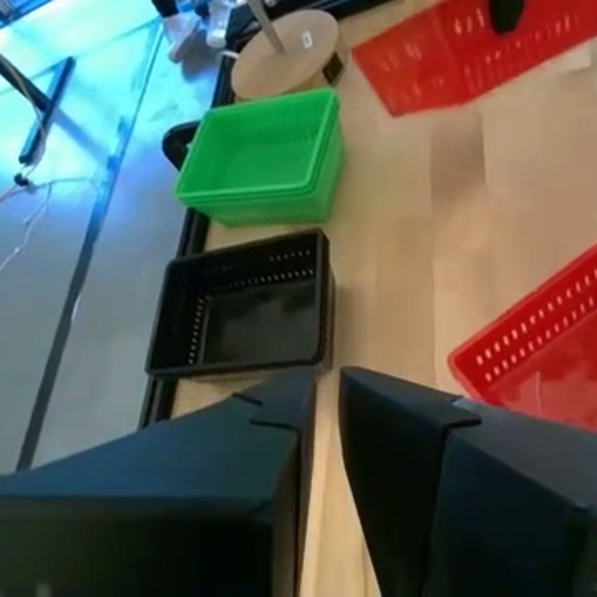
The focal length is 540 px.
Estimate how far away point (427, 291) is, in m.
0.446
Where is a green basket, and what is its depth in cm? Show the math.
Pixel: (262, 166)
Opposite edges: (186, 160), (342, 154)
Size in pixels = √((342 − 186)² + (160 − 154)²) = 156 px
Physical size ≈ 16.0 cm
Distance from the camera = focal length × physical size ÷ size in pixels = 540 × 16.0 ÷ 156 = 55.4 cm
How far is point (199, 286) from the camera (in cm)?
51.3
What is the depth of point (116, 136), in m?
2.505
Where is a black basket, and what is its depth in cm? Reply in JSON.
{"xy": [247, 292], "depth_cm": 51.0}
